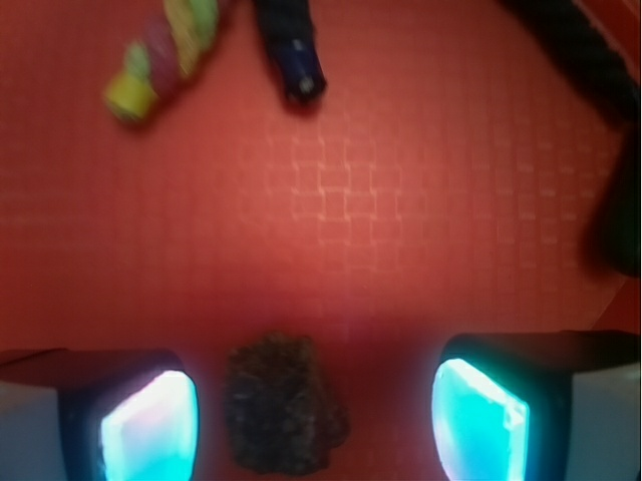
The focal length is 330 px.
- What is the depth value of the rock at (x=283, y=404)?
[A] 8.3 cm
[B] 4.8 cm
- A
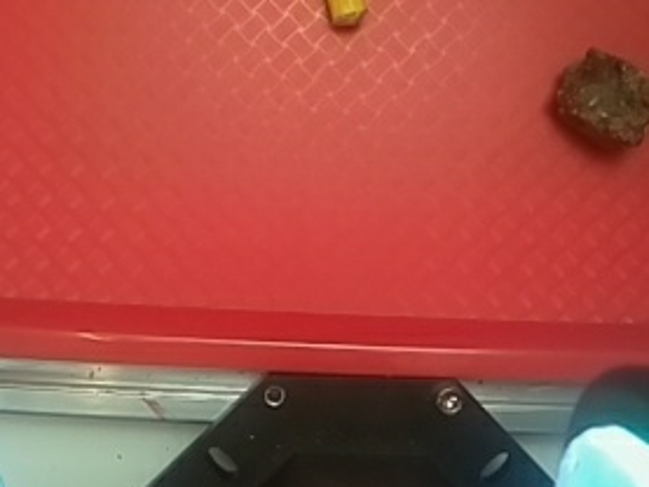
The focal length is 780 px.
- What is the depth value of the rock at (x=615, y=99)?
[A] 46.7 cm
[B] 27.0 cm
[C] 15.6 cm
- B
